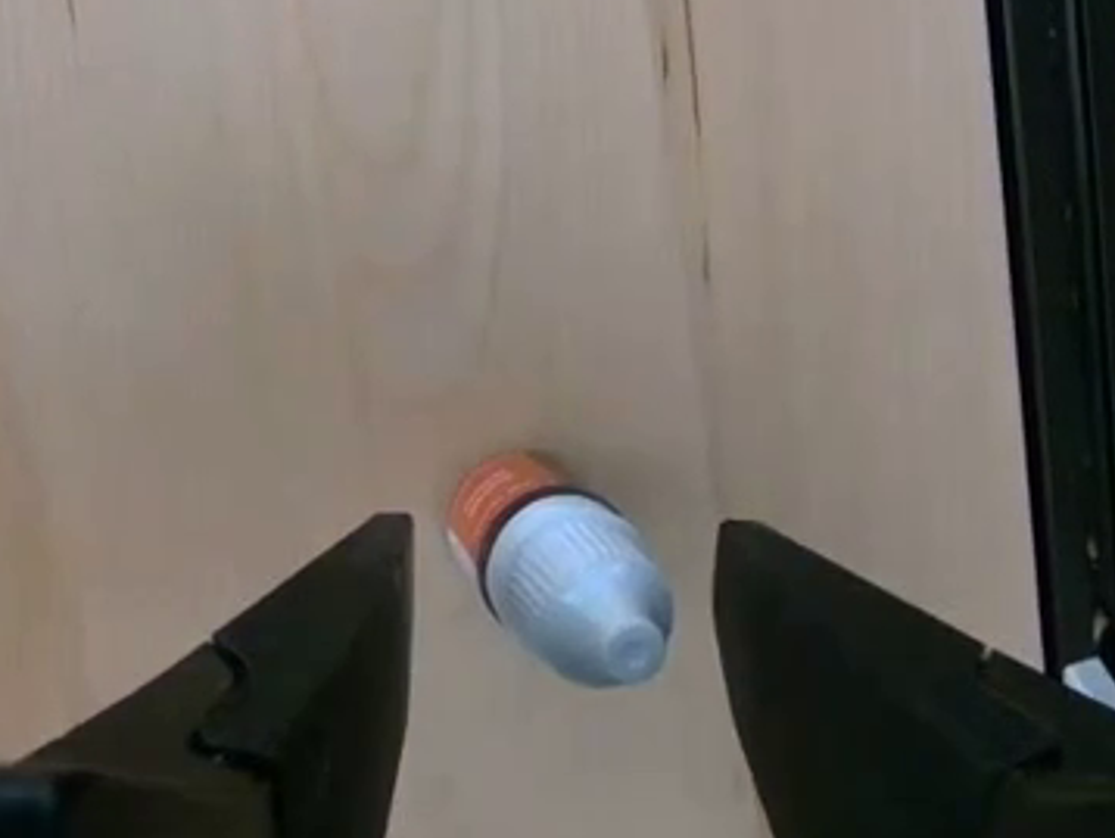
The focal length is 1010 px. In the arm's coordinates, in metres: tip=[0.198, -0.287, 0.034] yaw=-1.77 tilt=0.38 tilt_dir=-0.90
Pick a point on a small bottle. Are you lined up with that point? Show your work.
Small bottle: pixel (555, 559)
Going straight down, the gripper lands at: (584, 571)
Error right in the image ≈ -0.005 m
Error up in the image ≈ 0.003 m
Image right, in the arm's axes = (cos(yaw), sin(yaw)) = (cos(-1.77), sin(-1.77)) = (-0.198, -0.980)
Image up, in the arm's axes = (-sin(yaw), cos(yaw)) = (0.980, -0.198)
Move = error right × image right + error up × image up = -0.005 × (-0.198, -0.980) + 0.003 × (0.980, -0.198) = (0.004, 0.004) m
Goal = tip + move = (0.198, -0.287) + (0.004, 0.004) = (0.202, -0.283) m
Length of the move = √(0.004² + 0.004²) = 0.006 m
Lined up (within 0.02 m)? 0.006 < 0.02, so yes
